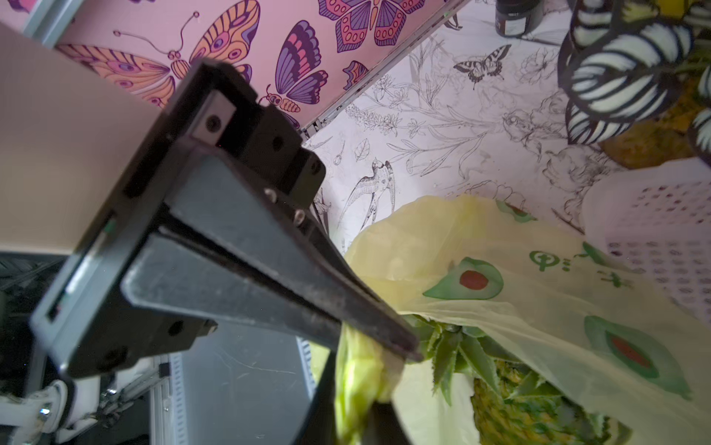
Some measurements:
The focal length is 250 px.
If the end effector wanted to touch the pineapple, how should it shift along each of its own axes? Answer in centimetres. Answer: 15cm to the right, 15cm down, 6cm forward
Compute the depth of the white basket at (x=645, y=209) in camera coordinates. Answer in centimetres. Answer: 27cm
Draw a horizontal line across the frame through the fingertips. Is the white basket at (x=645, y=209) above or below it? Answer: above
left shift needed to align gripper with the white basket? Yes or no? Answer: no
